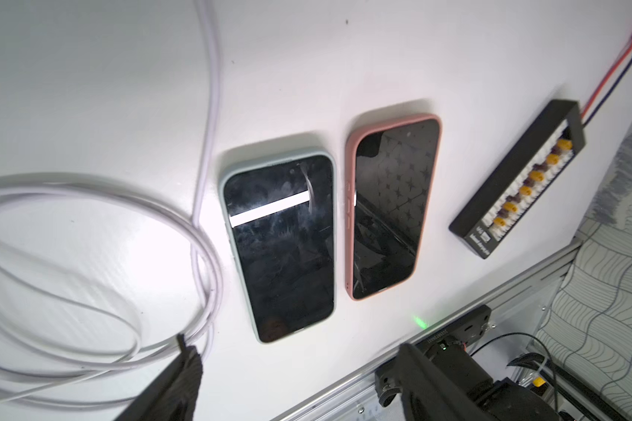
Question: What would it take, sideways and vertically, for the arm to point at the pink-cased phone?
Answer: 51 mm right, then 66 mm up

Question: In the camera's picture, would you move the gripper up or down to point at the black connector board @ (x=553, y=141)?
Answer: up

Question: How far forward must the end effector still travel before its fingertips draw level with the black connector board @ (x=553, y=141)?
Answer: roughly 154 mm

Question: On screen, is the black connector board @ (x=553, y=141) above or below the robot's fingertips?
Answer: above

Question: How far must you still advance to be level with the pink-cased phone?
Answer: roughly 99 mm

